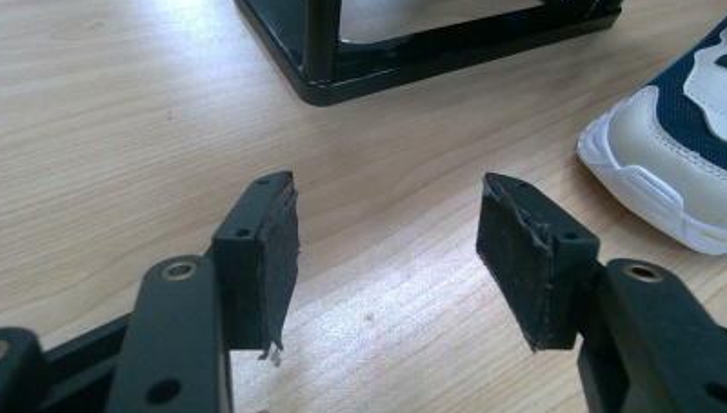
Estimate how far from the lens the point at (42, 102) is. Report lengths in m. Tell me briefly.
Approximately 0.190 metres.
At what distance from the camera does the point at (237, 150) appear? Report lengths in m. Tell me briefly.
Estimated at 0.189 metres.
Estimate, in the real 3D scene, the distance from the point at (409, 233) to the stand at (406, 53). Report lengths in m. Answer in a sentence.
My estimate is 0.116 metres.
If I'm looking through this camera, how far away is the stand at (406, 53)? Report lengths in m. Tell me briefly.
Approximately 0.231 metres.
